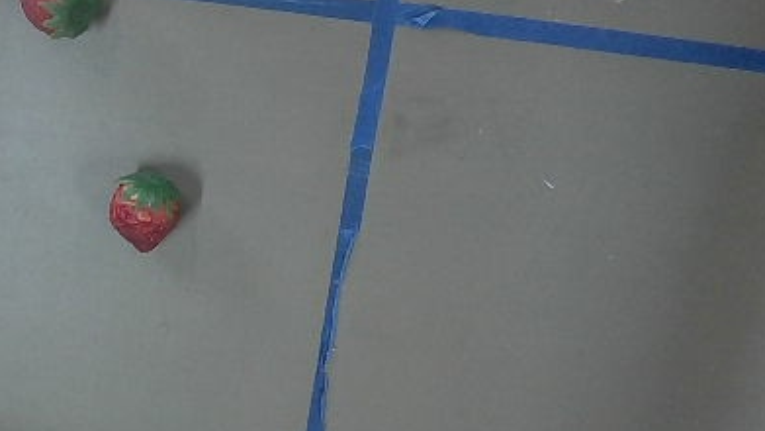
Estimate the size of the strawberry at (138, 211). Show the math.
Real size ≈ 3.2 cm
Edges: (118, 232), (170, 181)
Size in the image = √((170 − 118)² + (232 − 181)²) = 73 px
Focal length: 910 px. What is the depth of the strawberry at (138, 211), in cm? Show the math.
Depth = focal length × real size / size in the image = 910 × 3.2 / 73 = 39.9 cm
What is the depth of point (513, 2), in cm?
39.7
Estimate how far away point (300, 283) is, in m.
0.430
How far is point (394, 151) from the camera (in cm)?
41.4
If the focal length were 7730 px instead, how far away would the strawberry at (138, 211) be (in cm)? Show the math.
Depth = focal length × real size / size in the image = 7730 × 3.2 / 73 = 338.8 cm
